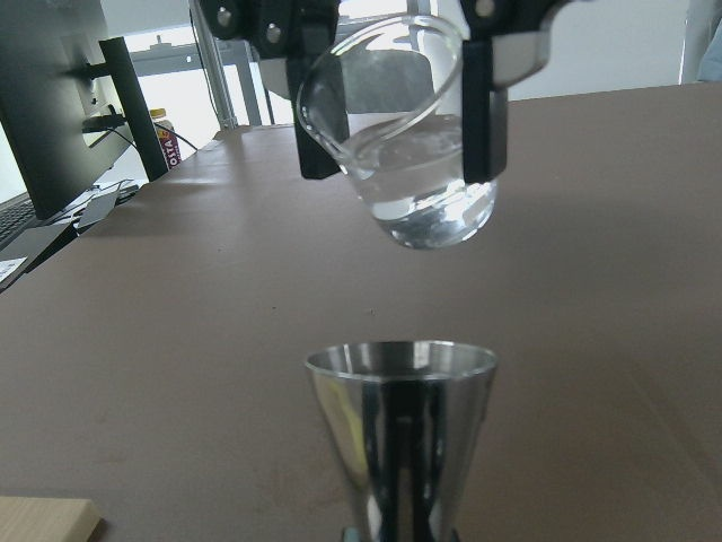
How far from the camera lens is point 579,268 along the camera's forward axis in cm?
48.7

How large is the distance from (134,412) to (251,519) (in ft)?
0.48

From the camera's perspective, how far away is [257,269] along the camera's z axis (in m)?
0.57

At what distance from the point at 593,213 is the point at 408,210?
1.649 ft

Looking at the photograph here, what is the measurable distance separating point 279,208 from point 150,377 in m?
0.35

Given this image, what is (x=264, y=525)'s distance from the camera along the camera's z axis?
292mm

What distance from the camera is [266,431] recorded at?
355mm

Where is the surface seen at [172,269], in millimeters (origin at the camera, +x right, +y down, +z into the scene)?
(-216, -5, 600)

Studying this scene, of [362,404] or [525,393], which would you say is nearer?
[362,404]

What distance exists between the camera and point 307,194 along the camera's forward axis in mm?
763

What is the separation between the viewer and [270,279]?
21.51 inches

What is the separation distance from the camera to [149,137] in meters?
0.94

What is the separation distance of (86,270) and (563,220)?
0.56 meters

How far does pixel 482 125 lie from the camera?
0.13 metres

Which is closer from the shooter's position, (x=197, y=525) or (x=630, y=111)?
(x=197, y=525)

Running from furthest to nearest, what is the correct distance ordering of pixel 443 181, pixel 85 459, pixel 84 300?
pixel 84 300, pixel 85 459, pixel 443 181

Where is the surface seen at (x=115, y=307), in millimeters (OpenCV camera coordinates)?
(-251, 34, 536)

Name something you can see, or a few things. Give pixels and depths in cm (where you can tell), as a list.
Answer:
- jigger [401, 434]: 11.1 cm
- glass [401, 148]
